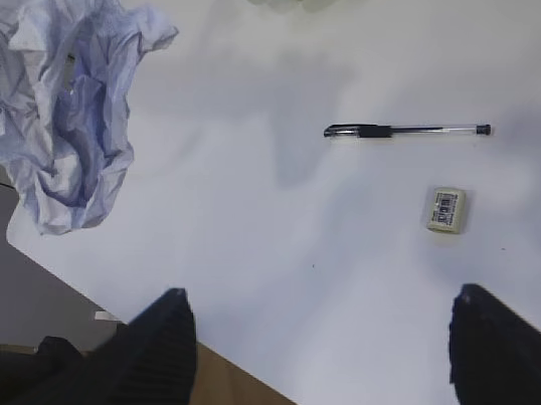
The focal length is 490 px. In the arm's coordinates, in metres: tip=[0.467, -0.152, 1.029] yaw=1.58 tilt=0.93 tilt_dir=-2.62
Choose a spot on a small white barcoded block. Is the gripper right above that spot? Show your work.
Small white barcoded block: at (447, 208)
Spot straight below the gripper: (522, 344)
Offset right in the picture ≈ -0.037 m
Offset up in the picture ≈ 0.097 m
Picture right, in the arm's axes = (cos(yaw), sin(yaw)) = (cos(1.58), sin(1.58)) = (-0.009, 1.000)
Picture up, in the arm's axes = (-sin(yaw), cos(yaw)) = (-1.000, -0.009)
Move = offset right × picture right + offset up × picture up = -0.037 × (-0.009, 1.000) + 0.097 × (-1.000, -0.009) = (-0.097, -0.038) m
New position = tip + move = (0.467, -0.152) + (-0.097, -0.038) = (0.370, -0.190) m
Length of the move = √((-0.097)² + (-0.038)²) = 0.104 m
Lined up (within 0.02 m)? 0.104 ≥ 0.02, so no
